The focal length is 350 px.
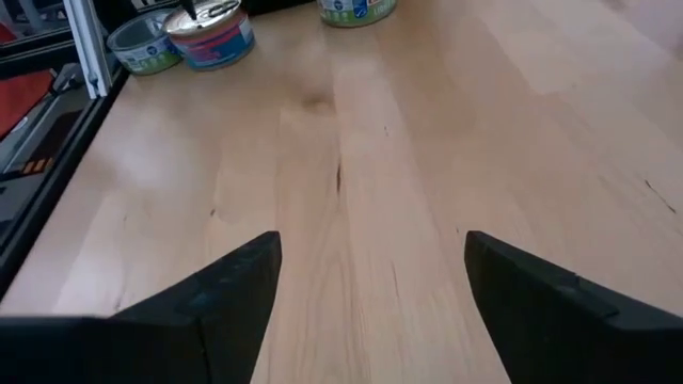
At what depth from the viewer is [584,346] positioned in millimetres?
62

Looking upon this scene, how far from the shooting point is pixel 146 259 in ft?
0.73

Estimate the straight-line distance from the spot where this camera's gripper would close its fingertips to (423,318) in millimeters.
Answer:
73

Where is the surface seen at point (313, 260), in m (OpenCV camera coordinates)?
(-0.015, 0.039, 0.195)

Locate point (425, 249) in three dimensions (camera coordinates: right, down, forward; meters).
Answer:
(0.045, 0.030, 0.184)

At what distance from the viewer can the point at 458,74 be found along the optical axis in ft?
0.88

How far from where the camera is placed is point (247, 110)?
302mm

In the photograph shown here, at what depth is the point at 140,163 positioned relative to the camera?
0.29 metres

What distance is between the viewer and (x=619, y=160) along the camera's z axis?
19.0 cm

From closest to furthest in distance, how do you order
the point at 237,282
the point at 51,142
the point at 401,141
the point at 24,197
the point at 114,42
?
the point at 237,282, the point at 401,141, the point at 24,197, the point at 51,142, the point at 114,42

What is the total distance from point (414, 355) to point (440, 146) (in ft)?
0.42

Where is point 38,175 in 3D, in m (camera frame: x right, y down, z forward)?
(-0.259, -0.014, 0.295)

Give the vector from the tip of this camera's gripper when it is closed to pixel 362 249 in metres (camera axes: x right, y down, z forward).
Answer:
(0.002, 0.013, 0.083)

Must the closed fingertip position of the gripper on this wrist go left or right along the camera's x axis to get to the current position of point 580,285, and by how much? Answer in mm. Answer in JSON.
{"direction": "right", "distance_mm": 37}

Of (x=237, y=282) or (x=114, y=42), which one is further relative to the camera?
(x=114, y=42)

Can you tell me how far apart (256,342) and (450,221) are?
13.5cm

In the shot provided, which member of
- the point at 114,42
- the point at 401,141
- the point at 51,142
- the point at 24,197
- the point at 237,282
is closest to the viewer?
the point at 237,282

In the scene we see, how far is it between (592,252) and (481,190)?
6.0cm

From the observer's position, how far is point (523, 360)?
0.08 m

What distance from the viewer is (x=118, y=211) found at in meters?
0.26

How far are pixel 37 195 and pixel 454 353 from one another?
32.9 centimetres

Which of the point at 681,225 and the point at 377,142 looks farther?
the point at 377,142

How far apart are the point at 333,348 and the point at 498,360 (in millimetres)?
73

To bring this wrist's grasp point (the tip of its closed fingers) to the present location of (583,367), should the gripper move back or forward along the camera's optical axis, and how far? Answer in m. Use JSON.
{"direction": "back", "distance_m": 0.046}

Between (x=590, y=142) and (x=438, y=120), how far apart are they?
0.09 metres

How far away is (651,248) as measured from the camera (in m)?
0.16

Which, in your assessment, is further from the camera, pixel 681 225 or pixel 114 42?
pixel 114 42
